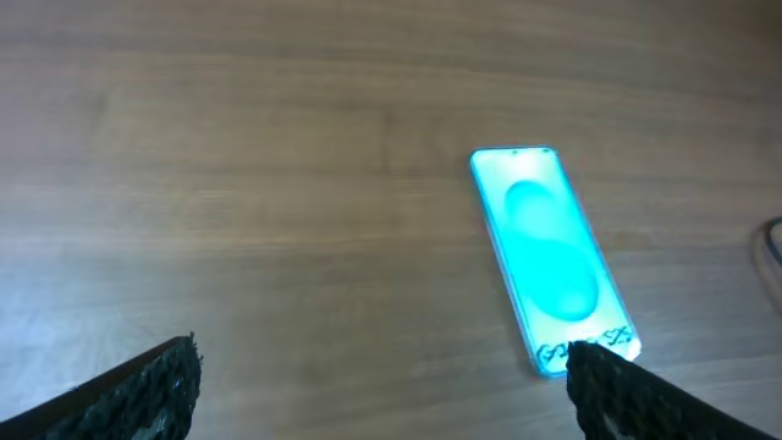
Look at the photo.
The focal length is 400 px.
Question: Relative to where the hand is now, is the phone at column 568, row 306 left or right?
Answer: right

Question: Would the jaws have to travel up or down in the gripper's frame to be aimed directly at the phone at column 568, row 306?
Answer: down

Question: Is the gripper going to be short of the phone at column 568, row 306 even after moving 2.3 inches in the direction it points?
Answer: yep

